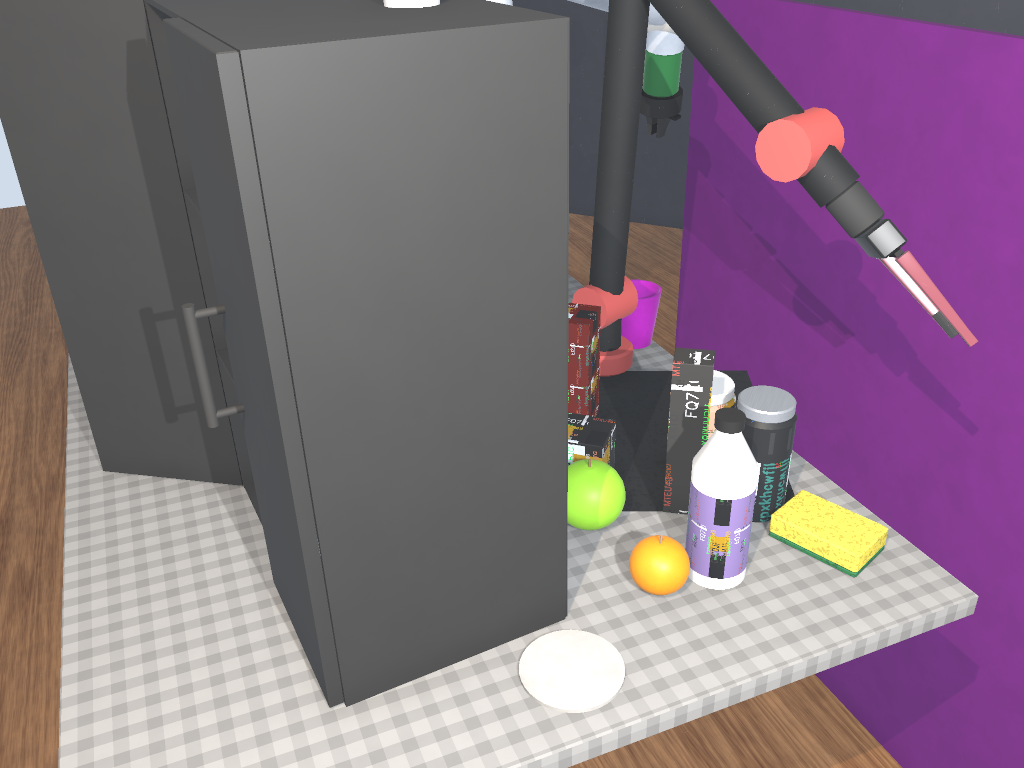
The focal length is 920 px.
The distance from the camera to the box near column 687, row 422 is 103.6cm.
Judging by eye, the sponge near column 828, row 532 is 101.3cm from the camera.
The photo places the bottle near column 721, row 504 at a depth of 93.0cm.
